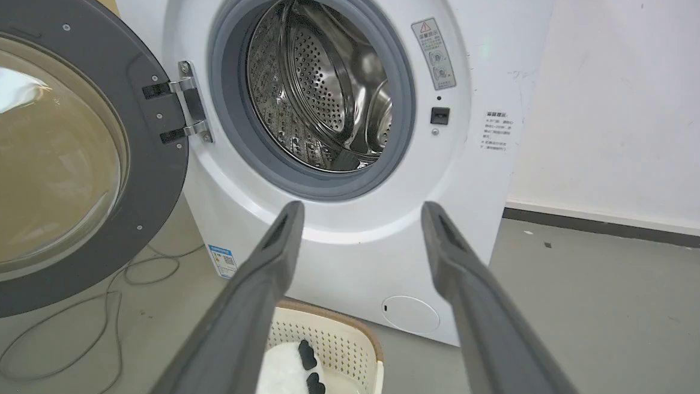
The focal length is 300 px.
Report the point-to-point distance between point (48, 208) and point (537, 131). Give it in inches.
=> about 39.8 inches
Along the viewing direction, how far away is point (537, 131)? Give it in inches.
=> about 30.6 inches
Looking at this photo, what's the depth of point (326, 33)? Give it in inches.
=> about 29.3 inches
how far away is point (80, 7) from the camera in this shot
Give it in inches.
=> about 14.0 inches
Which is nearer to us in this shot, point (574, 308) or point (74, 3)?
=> point (74, 3)
